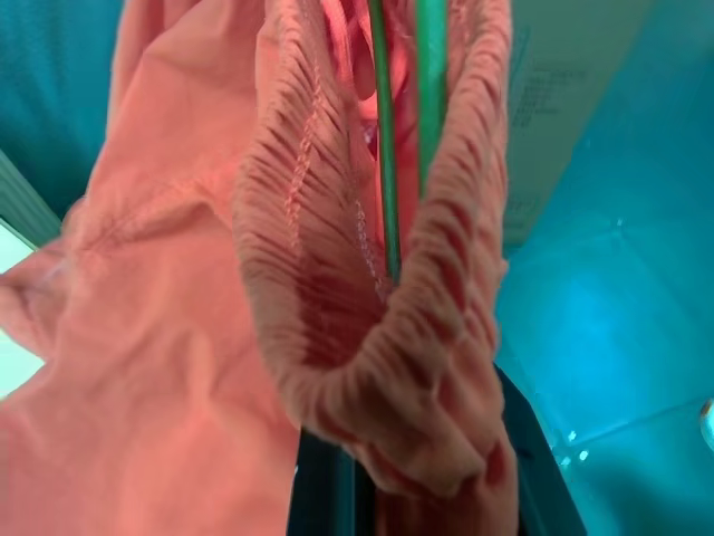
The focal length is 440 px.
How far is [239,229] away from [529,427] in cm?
5.3

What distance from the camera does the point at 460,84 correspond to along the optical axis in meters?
0.064

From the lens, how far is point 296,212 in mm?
74

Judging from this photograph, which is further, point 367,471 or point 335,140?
point 335,140

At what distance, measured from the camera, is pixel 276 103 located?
2.92 inches

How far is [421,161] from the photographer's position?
6.7cm

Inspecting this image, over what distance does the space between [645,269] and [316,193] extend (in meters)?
1.004

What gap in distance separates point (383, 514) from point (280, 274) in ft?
0.122

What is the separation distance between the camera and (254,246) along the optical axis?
0.219 feet

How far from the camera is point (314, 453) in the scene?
0.061 m

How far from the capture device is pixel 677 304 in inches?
33.68

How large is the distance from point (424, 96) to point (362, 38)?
0.046m

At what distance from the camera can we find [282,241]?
0.229 ft

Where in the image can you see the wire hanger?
(385,134)

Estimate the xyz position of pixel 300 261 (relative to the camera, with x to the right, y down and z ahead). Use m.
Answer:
(-0.008, -0.001, 0.070)

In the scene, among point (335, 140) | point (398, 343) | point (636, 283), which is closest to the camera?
point (398, 343)

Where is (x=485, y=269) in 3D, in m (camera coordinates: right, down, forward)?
(0.019, 0.000, 0.063)

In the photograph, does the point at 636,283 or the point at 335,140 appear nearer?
the point at 335,140
